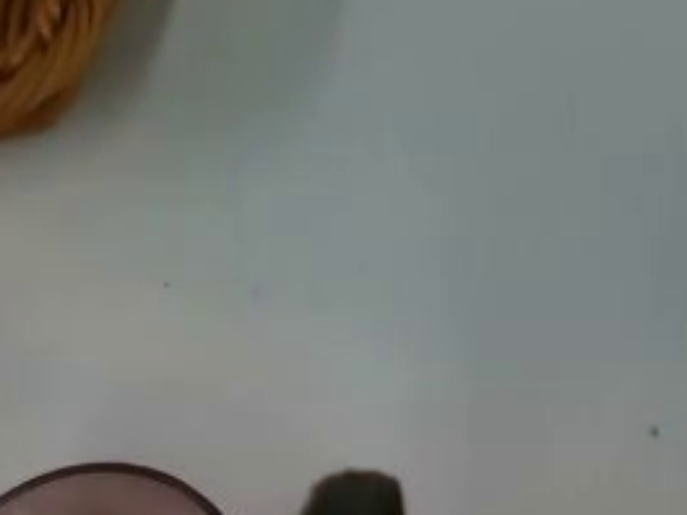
Q: What is the Euclidean distance between the point at x=308, y=297 and the point at x=448, y=477? I need it in centimetres. No need to be exact. Write numbers in words.
A: Six centimetres
Q: Please verify whether the lens is less than 20 centimetres from the point at x=308, y=297. True or false?
A: False
Q: How far back from the lens is the point at x=222, y=448? I need it in centimetres. No need to be exact. Write numbers in words.
A: Forty-two centimetres
Q: Based on this photo, what's the distance between the point at x=480, y=211 and the point at x=680, y=323? I need it in centimetres. No need to be exact. Write numbers in words.
A: Six centimetres
Q: Tell me the distance from the viewpoint to the point at x=680, y=323. I need it in centimetres. No need to be exact. Write numbers in words.
A: Forty-one centimetres
